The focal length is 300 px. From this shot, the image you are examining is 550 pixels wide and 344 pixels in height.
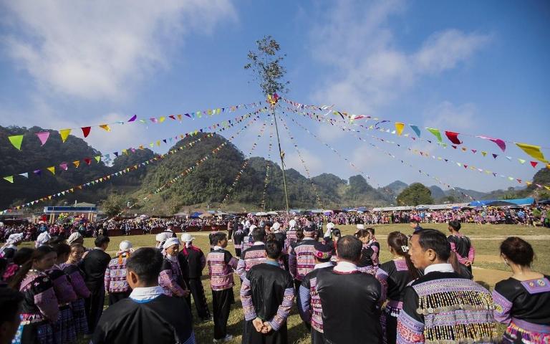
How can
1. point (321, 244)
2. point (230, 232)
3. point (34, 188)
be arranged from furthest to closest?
point (34, 188) > point (230, 232) > point (321, 244)

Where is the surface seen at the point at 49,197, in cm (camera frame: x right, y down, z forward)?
(-1014, 114, 1343)

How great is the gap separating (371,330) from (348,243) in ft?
2.94

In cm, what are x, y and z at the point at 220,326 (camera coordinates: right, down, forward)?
(-112, 319, 618)

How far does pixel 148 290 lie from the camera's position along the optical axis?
2430 millimetres

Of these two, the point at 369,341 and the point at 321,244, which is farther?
the point at 321,244

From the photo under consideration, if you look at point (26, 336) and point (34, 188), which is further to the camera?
point (34, 188)

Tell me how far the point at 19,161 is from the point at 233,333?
87.3m

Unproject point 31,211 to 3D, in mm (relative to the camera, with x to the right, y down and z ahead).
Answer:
(-51928, 8336, 63938)

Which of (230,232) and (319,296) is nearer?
(319,296)

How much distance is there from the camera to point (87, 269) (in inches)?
250

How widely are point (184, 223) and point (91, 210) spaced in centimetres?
2385

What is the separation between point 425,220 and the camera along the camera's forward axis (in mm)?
44594

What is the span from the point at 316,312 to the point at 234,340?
10.1ft

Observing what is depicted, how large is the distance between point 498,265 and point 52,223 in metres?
37.0

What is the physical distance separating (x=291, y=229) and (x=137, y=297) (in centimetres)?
931

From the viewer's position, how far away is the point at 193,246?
297 inches

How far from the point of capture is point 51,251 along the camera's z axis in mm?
4121

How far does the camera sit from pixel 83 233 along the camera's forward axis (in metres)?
29.9

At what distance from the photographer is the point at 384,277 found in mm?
4012

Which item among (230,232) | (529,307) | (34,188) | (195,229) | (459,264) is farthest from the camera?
(34,188)

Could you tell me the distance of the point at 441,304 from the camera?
7.67 ft

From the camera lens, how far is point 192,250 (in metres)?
7.36
